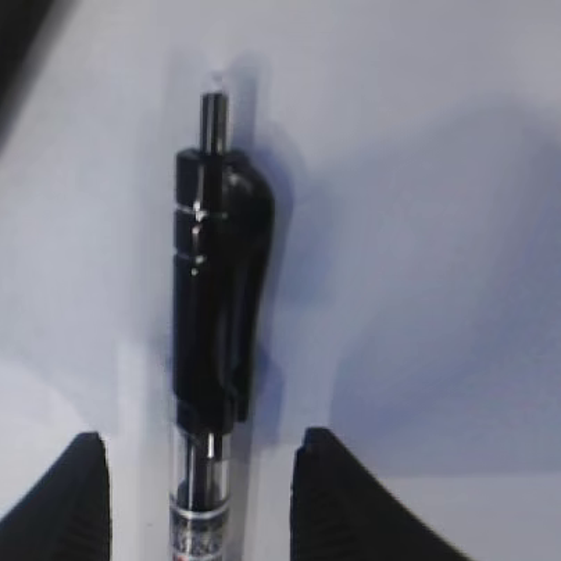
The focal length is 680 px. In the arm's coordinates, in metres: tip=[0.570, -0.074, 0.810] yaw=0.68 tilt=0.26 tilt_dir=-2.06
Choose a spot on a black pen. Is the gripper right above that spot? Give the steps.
Black pen: pixel (207, 390)
Going straight down, the gripper lands at: (197, 446)
Gap right in the image ≈ 0.001 m
Gap up in the image ≈ 0.012 m
Image right, in the arm's axes = (cos(yaw), sin(yaw)) = (cos(0.68), sin(0.68)) = (0.778, 0.629)
Image up, in the arm's axes = (-sin(yaw), cos(yaw)) = (-0.629, 0.778)
Move = gap right × image right + gap up × image up = 0.001 × (0.778, 0.629) + 0.012 × (-0.629, 0.778) = (-0.007, 0.010) m
Goal = tip + move = (0.570, -0.074) + (-0.007, 0.010) = (0.563, -0.064) m
Distance to move = √((-0.007)² + 0.010²) = 0.012 m
Lined up (within 0.02 m)? 0.012 < 0.02, so yes
